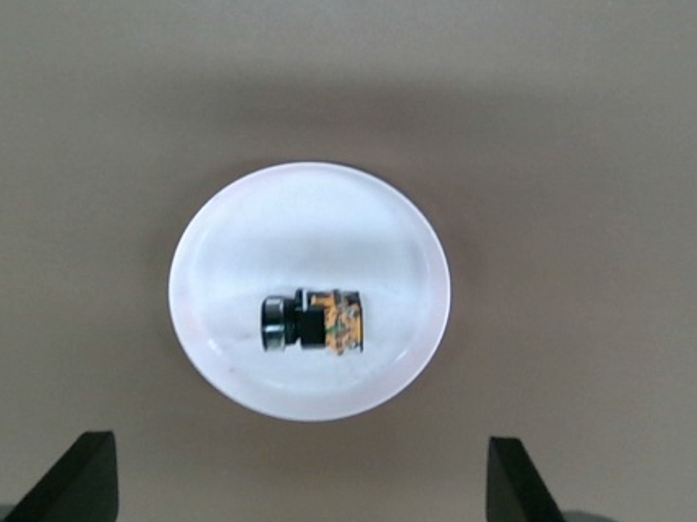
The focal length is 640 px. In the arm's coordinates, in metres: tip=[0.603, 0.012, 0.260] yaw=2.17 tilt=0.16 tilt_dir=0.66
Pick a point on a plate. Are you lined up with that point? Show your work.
Plate: at (308, 195)
Going straight down, the gripper lands at: (324, 203)
Offset right in the picture ≈ -0.011 m
Offset up in the picture ≈ 0.005 m
Picture right, in the arm's axes = (cos(yaw), sin(yaw)) = (cos(2.17), sin(2.17)) = (-0.564, 0.826)
Picture up, in the arm's axes = (-sin(yaw), cos(yaw)) = (-0.826, -0.564)
Move = offset right × picture right + offset up × picture up = -0.011 × (-0.564, 0.826) + 0.005 × (-0.826, -0.564) = (0.002, -0.012) m
New position = tip + move = (0.603, 0.012) + (0.002, -0.012) = (0.605, 0.000) m
Distance to move = √(0.002² + (-0.012)²) = 0.012 m
Lined up (within 0.02 m)? 0.012 < 0.02, so yes
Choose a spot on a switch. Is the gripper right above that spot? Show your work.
Switch: at (314, 323)
Going straight down, the gripper lands at: (324, 203)
Offset right in the picture ≈ -0.008 m
Offset up in the picture ≈ -0.074 m
Picture right, in the arm's axes = (cos(yaw), sin(yaw)) = (cos(2.17), sin(2.17)) = (-0.564, 0.826)
Picture up, in the arm's axes = (-sin(yaw), cos(yaw)) = (-0.826, -0.564)
Move = offset right × picture right + offset up × picture up = -0.008 × (-0.564, 0.826) + (-0.074) × (-0.826, -0.564) = (0.066, 0.035) m
New position = tip + move = (0.603, 0.012) + (0.066, 0.035) = (0.669, 0.047) m
Distance to move = √(0.066² + 0.035²) = 0.075 m
Lined up (within 0.02 m)? 0.075 ≥ 0.02, so no
